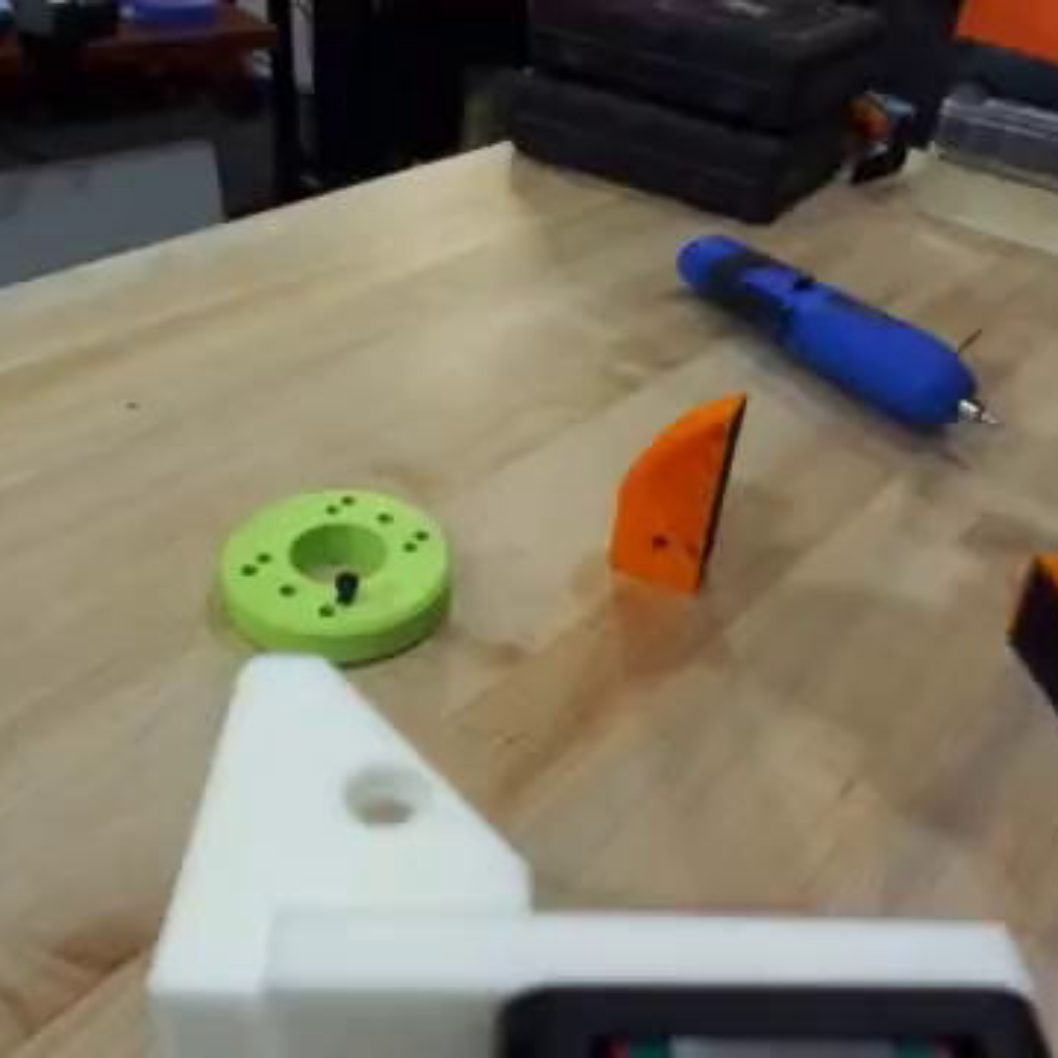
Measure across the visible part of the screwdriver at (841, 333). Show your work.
Actual span ≈ 4.2 cm
Endpoints: (820, 374), (857, 304)
Span in pixels = √((857 - 820)² + (374 - 304)²) = 79 px
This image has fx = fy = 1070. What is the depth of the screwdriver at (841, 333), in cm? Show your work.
Depth = focal length · actual span / span in pixels = 1070 · 4.2 / 79 = 56.9 cm
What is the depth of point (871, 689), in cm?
41.3
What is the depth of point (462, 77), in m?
2.599
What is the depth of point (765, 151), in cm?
75.3
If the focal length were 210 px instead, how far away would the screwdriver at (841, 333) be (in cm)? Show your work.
Depth = focal length · actual span / span in pixels = 210 · 4.2 / 79 = 11.2 cm
